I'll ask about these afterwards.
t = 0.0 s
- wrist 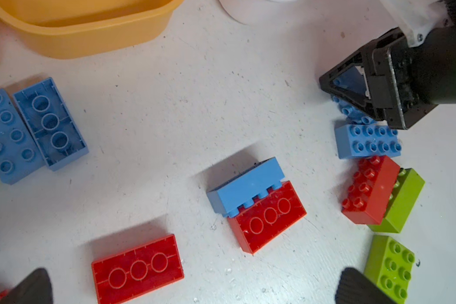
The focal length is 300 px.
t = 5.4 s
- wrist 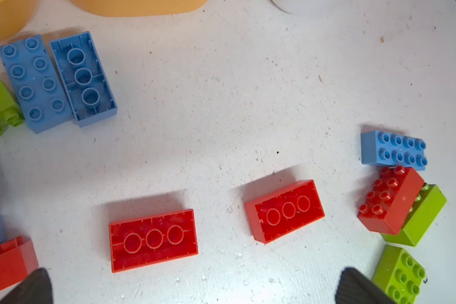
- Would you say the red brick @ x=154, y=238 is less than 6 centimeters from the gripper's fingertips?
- Nope
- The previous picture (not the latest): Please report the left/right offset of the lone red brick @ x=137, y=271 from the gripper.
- 4.1 centimeters to the left
